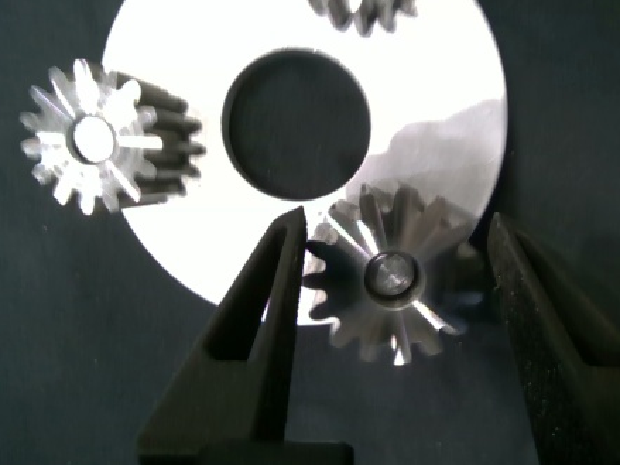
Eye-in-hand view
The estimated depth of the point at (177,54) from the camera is 154 mm.
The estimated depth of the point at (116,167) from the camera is 130 mm.
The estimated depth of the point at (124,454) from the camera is 190 mm.
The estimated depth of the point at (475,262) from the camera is 115 mm.
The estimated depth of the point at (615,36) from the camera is 141 mm.
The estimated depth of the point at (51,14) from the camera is 172 mm.
